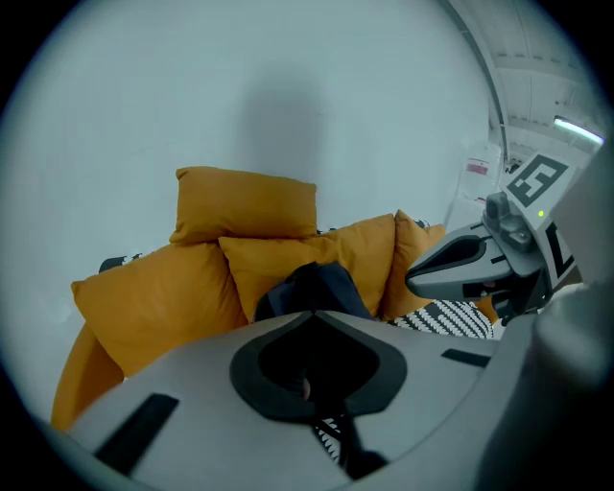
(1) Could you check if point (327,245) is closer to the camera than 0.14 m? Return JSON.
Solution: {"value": false}
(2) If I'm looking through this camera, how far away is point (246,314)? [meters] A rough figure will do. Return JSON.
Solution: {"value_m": 0.29}
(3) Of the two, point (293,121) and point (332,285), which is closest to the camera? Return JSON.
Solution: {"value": "point (332,285)"}
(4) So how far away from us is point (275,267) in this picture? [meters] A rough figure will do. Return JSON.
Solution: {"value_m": 0.27}
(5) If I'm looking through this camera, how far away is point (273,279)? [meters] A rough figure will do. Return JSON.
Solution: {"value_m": 0.27}
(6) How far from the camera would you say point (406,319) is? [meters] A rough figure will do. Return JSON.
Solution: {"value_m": 0.47}
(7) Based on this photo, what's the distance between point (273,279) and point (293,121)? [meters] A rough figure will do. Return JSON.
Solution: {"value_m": 0.41}
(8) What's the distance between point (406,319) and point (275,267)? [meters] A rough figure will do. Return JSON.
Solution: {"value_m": 0.55}
